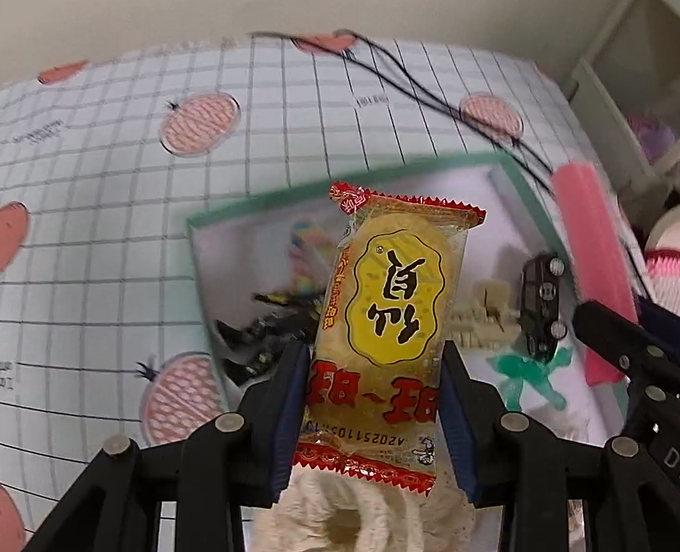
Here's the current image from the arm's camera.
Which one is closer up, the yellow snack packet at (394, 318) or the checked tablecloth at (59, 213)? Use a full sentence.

Of the yellow snack packet at (394, 318) and the checked tablecloth at (59, 213), nearest the camera position is the yellow snack packet.

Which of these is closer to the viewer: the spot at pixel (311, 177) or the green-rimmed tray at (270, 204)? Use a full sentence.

Of the two, the spot at pixel (311, 177) and the green-rimmed tray at (270, 204), the one nearest the camera is the green-rimmed tray at (270, 204).

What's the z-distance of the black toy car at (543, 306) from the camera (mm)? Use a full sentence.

The range from the camera to the black toy car at (543, 306) is 209mm.

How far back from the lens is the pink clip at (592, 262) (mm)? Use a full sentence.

The distance from the camera to the pink clip at (592, 262) comes out to 143mm.

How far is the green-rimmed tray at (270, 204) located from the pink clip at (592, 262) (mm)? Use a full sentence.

The direct distance between the green-rimmed tray at (270, 204) and the pink clip at (592, 262) works out to 178mm.

